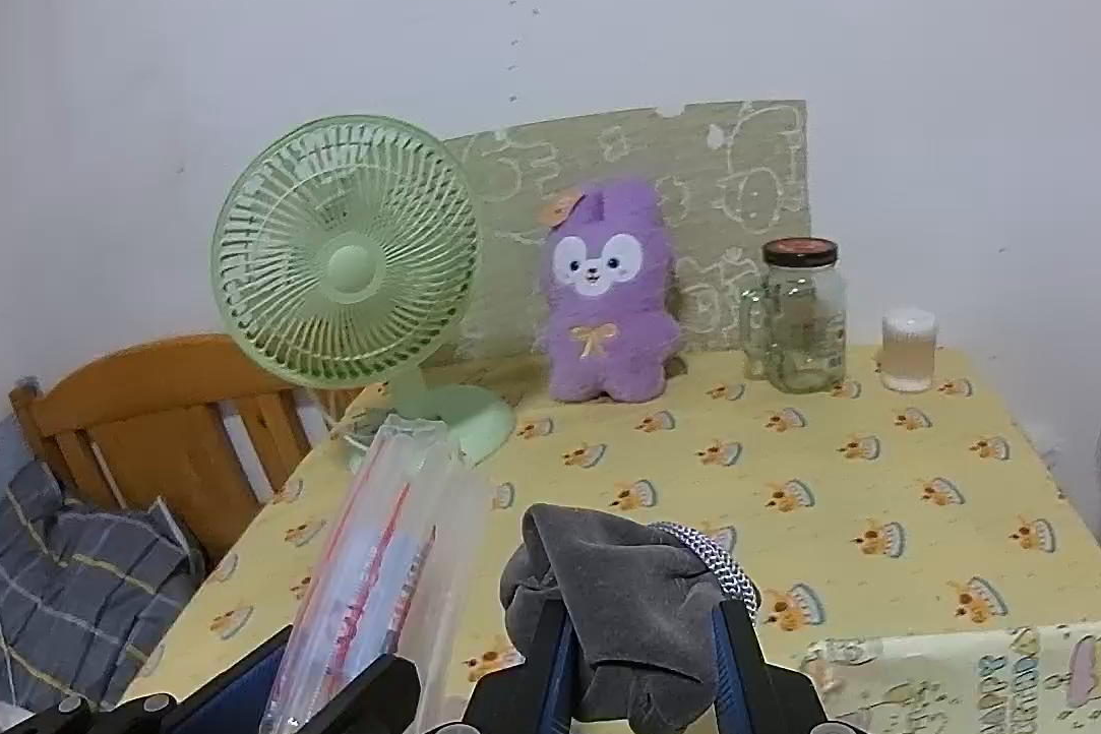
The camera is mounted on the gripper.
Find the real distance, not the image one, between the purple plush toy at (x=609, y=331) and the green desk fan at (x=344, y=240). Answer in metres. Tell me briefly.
0.272 meters or so.

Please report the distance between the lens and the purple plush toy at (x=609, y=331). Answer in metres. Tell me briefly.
Roughly 0.590 meters from the viewpoint.

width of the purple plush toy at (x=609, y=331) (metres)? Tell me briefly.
Roughly 0.121 meters.

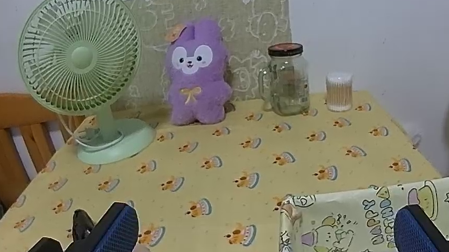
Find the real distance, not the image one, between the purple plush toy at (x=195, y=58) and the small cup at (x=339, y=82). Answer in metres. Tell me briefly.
0.300 meters or so.

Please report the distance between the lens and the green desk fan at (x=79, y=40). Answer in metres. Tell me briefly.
Roughly 0.436 meters from the viewpoint.

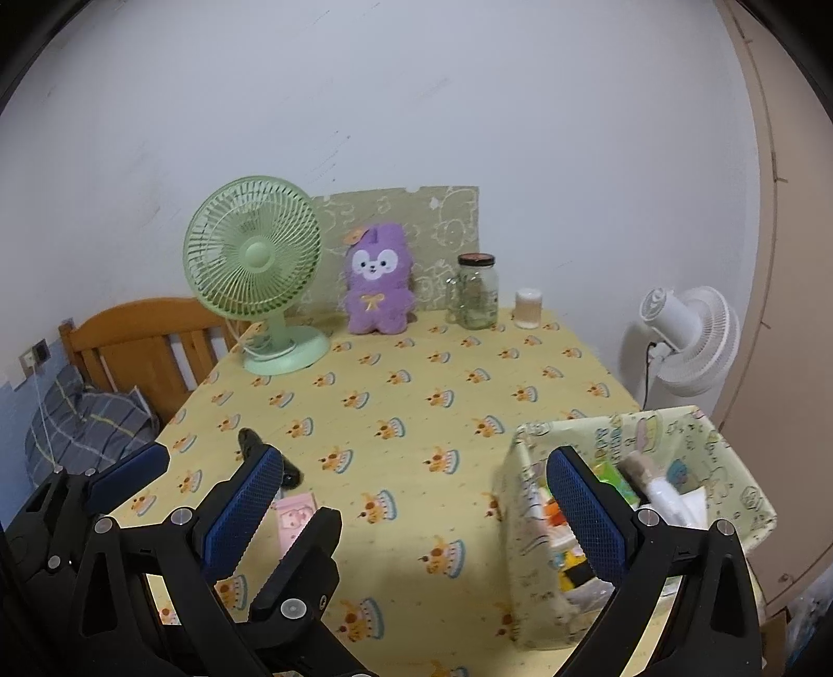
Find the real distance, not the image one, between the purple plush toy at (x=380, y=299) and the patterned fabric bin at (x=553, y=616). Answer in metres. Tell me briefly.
0.561 meters or so.

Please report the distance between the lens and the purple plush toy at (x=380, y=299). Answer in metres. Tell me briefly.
Roughly 0.598 meters from the viewpoint.

